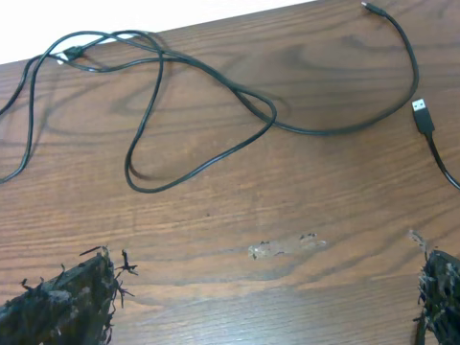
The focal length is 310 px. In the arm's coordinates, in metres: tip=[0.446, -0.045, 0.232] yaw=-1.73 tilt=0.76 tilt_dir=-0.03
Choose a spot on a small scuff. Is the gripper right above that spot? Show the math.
Small scuff: at (294, 244)
Spot straight below the gripper: (288, 278)
Gap right in the image: about 0.007 m
Gap up in the image: about 0.033 m
Image right, in the arm's axes = (cos(yaw), sin(yaw)) = (cos(-1.73), sin(-1.73)) = (-0.159, -0.987)
Image up, in the arm's axes = (-sin(yaw), cos(yaw)) = (0.987, -0.159)
Move = gap right * image right + gap up * image up = 0.007 * (-0.159, -0.987) + 0.033 * (0.987, -0.159) = (0.031, -0.012) m
Target = tip + move = (0.446, -0.045) + (0.031, -0.012) = (0.477, -0.057) m
Length of the move = sqrt(0.031^2 + (-0.012)^2) = 0.033 m
Lined up (within 0.02 m)? 0.033 >= 0.02, so no
